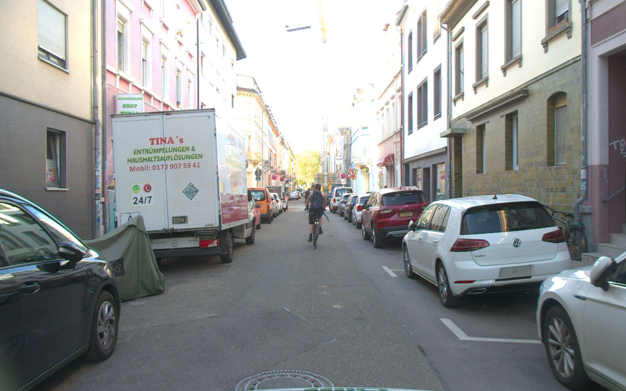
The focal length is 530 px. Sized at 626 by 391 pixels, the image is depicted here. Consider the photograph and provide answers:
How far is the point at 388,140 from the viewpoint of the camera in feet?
125

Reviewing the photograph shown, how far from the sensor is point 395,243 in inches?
651

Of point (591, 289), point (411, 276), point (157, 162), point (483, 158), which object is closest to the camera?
point (591, 289)

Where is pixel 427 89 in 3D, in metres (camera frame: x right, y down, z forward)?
(5.29, -4.72, 25.45)

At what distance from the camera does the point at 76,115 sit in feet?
45.5

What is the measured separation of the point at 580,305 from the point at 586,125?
25.9 feet

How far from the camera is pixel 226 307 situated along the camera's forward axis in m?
7.22

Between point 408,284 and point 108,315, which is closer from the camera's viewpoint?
point 108,315

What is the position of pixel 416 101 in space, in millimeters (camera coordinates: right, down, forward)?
(5266, -4635, 28201)

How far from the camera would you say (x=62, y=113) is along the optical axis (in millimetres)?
13060

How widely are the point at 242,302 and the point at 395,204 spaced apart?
26.5 feet

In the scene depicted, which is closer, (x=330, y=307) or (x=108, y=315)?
(x=108, y=315)

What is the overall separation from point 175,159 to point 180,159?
0.42 feet

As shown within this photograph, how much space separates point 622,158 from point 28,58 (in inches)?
497

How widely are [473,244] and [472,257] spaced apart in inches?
6.3

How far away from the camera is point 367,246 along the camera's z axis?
1534 centimetres

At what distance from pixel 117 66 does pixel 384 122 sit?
86.1 feet

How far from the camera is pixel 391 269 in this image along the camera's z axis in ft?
35.4

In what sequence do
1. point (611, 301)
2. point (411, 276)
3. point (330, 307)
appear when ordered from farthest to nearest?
point (411, 276) → point (330, 307) → point (611, 301)

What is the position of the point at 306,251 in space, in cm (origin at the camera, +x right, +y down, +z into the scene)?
(-30, 150, 1402)

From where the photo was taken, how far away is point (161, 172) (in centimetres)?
1077

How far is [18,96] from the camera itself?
11065mm

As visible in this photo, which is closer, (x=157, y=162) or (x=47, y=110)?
(x=157, y=162)
